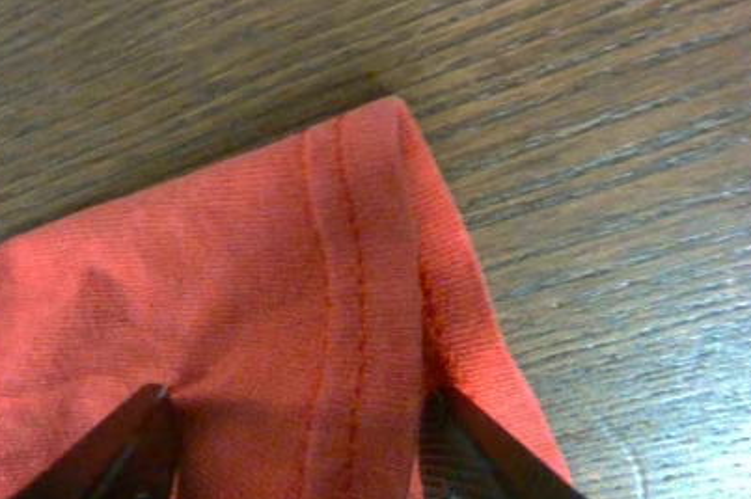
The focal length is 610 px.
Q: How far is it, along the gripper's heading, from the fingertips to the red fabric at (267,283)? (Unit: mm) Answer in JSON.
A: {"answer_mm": 9}
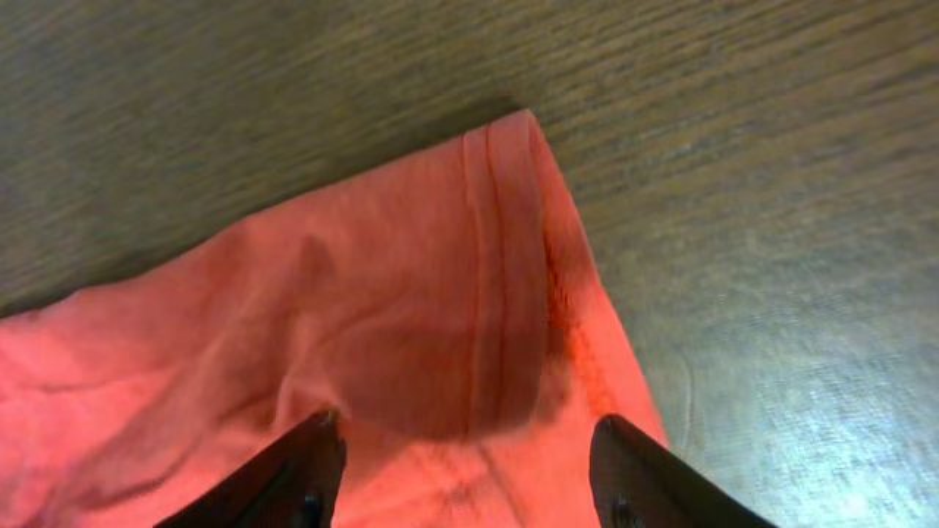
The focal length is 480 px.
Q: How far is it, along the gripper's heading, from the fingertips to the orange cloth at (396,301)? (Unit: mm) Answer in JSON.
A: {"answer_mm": 26}
